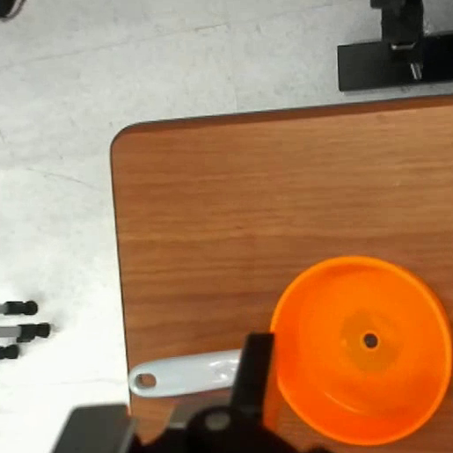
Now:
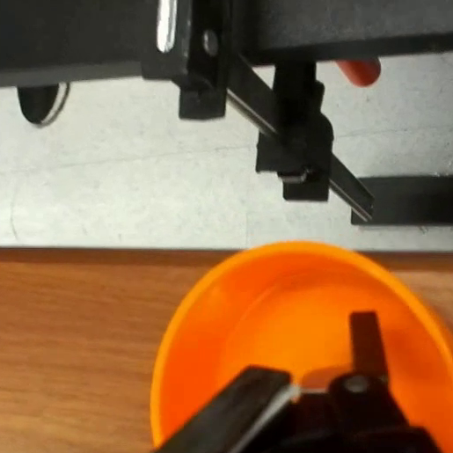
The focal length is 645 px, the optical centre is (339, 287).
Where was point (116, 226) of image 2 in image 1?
[105, 115]
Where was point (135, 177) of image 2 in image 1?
[117, 64]
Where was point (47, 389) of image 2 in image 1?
[293, 204]
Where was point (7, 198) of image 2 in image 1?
out of view
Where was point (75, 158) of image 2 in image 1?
[49, 50]
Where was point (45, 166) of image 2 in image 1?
[18, 61]
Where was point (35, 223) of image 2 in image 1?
[20, 121]
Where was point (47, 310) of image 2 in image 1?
[283, 150]
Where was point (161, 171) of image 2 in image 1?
[142, 55]
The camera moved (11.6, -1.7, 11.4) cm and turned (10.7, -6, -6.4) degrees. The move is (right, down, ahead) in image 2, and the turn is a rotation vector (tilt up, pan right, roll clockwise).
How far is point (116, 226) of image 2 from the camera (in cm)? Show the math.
In image 1: (105, 115)
Lens distortion: small
Corrected for the turn = (105, 115) rotated by (-10.7, 6, 6.4) degrees = (198, 223)
Shift in x = 198 - 116 = 82 px
Pixels from centre = 198 - 339 = -141 px
Depth = (focal length * move right - pixels from centre * move ahead) / shift = (645 * 11.6 - (-141) * 11.4) / 82 = (7482 - (-1607.4)) / 82 = 9089.4 / 82 = 110.8 cm
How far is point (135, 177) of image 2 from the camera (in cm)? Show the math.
In image 1: (117, 64)
Lens distortion: small
Corrected for the turn = (117, 64) rotated by (-10.7, 6, 6.4) degrees = (216, 178)
Shift in x = 216 - 135 = 81 px
Pixels from centre = 216 - 339 = -123 px
Depth = (focal length * move right - pixels from centre * move ahead) / shift = (645 * 11.6 - (-123) * 11.4) / 81 = (7482 - (-1402.2)) / 81 = 8884.2 / 81 = 109.7 cm
